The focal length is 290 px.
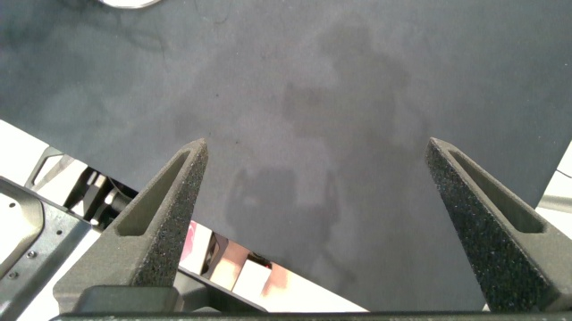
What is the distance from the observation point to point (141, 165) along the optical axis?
332 millimetres

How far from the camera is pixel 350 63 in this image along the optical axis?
345 millimetres

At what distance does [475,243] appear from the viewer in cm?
9.1

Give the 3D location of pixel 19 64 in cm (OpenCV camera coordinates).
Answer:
(-30.3, -10.8, 32.4)

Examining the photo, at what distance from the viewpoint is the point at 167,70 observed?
13.12 inches

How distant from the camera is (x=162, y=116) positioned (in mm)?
333

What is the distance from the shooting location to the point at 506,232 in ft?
0.252

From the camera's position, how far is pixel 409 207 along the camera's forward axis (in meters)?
0.351

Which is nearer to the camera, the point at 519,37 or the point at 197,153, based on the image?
the point at 197,153

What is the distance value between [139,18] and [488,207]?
38.2 centimetres

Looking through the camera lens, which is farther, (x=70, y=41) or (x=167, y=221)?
(x=70, y=41)

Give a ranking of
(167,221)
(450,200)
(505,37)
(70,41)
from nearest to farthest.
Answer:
(167,221)
(450,200)
(70,41)
(505,37)

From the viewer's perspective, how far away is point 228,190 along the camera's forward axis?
1.111 feet

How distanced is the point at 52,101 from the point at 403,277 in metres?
0.459

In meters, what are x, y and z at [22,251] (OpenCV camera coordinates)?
(-0.329, 0.112, 0.356)

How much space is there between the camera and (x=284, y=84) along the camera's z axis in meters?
0.341

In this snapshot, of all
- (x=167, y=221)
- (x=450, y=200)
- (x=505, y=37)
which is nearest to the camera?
(x=167, y=221)

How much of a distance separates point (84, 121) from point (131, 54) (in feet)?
0.307

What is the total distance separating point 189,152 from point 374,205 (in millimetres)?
280

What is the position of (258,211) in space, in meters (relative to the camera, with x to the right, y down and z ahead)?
(-0.037, 0.060, 0.341)

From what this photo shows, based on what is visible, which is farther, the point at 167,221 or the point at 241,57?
the point at 241,57

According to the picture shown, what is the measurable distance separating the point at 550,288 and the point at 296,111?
0.296 metres

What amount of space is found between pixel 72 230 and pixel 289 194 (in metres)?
0.288
